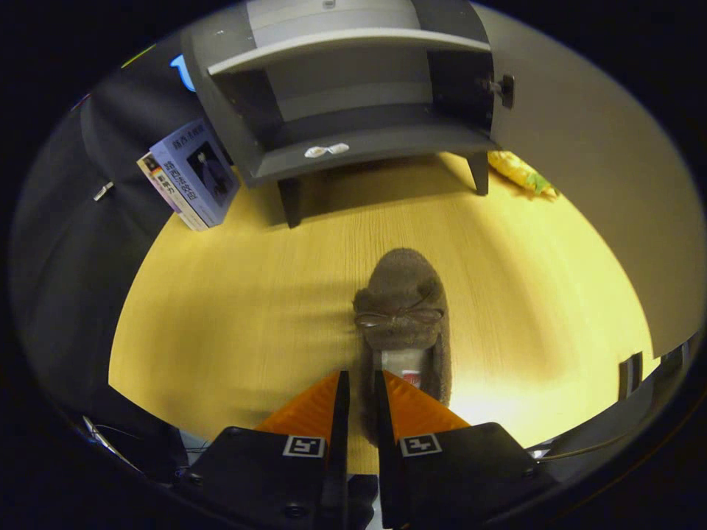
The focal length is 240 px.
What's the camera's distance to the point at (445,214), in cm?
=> 34.4
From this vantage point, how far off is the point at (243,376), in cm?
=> 24.4
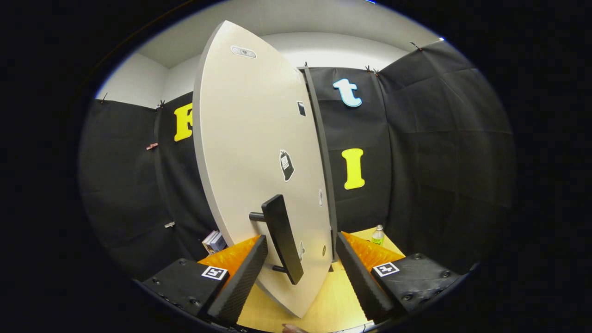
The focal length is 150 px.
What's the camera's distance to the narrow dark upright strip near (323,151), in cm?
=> 44.8
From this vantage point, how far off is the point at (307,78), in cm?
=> 39.9
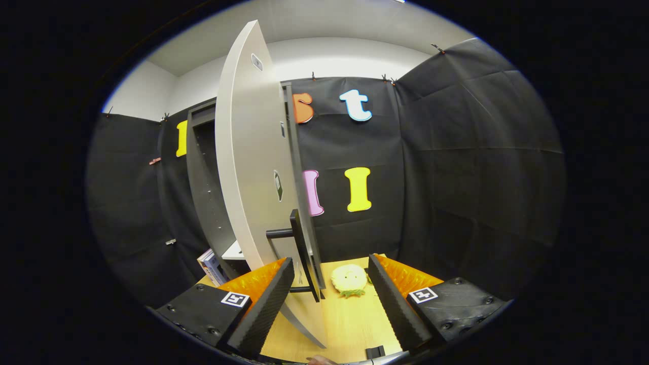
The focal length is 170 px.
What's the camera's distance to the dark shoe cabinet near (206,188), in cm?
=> 47.2
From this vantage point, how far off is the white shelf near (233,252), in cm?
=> 51.1
